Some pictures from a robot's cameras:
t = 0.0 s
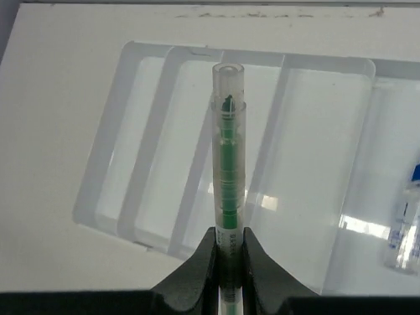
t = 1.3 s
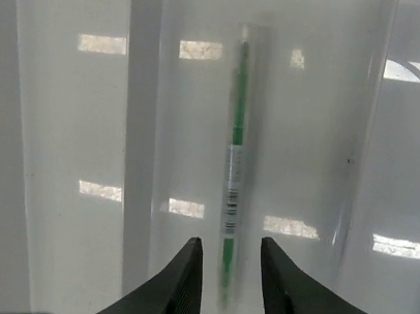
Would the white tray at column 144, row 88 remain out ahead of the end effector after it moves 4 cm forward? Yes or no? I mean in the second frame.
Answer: yes
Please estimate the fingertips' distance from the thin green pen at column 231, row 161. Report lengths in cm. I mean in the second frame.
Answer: 6 cm
